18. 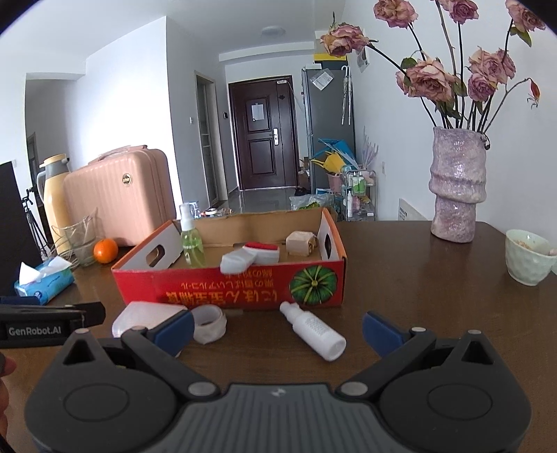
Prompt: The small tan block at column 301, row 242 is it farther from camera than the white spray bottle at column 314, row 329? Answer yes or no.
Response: yes

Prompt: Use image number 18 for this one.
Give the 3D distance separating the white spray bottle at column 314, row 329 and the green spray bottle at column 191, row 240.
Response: 23.7 centimeters

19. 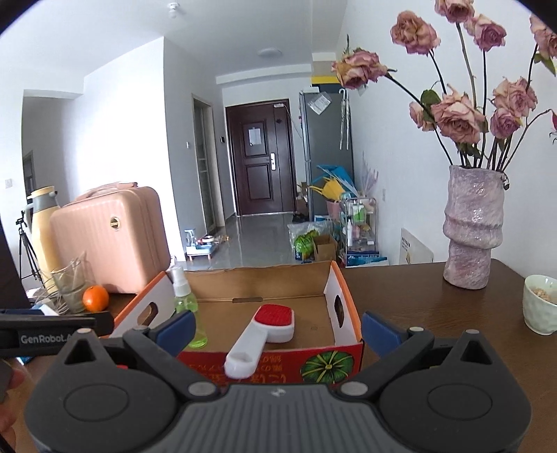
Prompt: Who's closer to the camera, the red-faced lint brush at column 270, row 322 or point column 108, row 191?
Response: the red-faced lint brush at column 270, row 322

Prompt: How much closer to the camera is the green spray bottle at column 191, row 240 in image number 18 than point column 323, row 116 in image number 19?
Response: 223.7 centimeters

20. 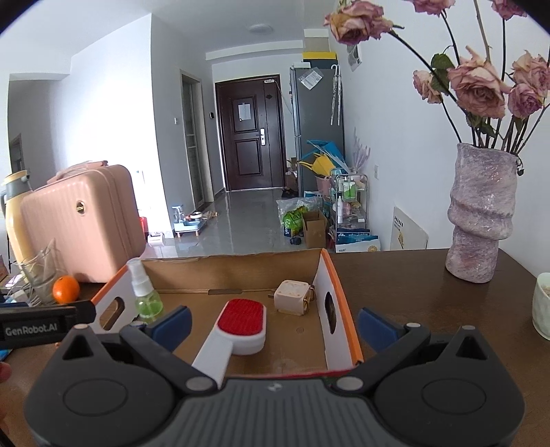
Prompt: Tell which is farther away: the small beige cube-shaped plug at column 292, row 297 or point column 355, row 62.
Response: point column 355, row 62

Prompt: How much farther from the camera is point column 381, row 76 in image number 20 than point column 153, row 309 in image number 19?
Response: 79.2 centimeters

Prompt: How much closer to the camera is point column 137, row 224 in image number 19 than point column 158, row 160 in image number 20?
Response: 192.5 centimeters

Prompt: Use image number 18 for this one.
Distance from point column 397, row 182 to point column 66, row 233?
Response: 163.5 centimeters

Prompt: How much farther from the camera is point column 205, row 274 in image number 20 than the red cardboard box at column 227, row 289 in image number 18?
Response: 8.6 centimeters

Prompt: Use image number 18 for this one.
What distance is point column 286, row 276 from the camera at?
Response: 30.7 centimeters

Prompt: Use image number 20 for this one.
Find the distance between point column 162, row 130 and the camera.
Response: 242.6 centimeters

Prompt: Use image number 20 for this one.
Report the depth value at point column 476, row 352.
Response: 6.1 centimeters

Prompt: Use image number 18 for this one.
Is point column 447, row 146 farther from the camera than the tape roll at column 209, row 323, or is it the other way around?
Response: point column 447, row 146

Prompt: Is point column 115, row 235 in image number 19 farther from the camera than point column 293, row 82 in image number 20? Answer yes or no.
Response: no

